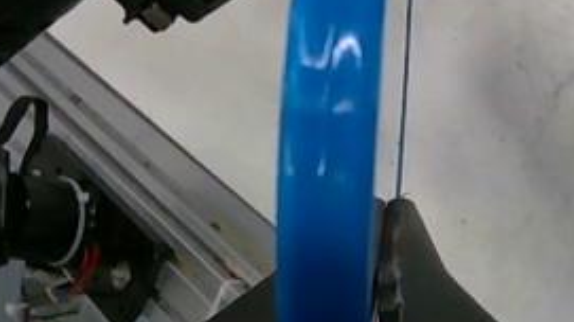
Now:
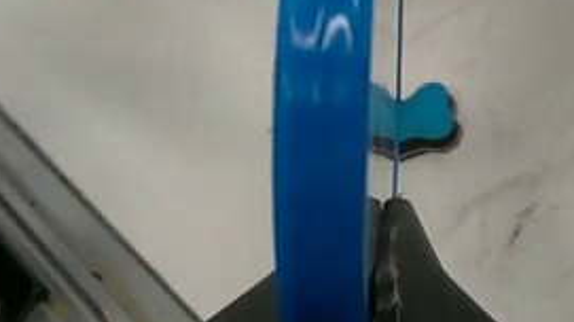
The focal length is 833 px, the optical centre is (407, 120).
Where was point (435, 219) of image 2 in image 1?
[526, 107]
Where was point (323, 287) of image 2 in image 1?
on the gripper
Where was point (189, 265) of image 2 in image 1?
hidden
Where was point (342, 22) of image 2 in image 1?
moved
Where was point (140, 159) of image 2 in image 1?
[229, 102]
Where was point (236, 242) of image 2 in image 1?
hidden
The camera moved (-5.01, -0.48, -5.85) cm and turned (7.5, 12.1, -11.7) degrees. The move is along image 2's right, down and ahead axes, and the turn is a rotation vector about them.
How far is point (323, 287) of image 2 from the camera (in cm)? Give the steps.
Match in image 1: it moves with the camera, so can't triangulate
Estimated depth ≈ 7.1 cm
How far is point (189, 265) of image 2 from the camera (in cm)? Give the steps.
Match in image 1: hidden, so can't triangulate
Estimated depth ≈ 53.5 cm
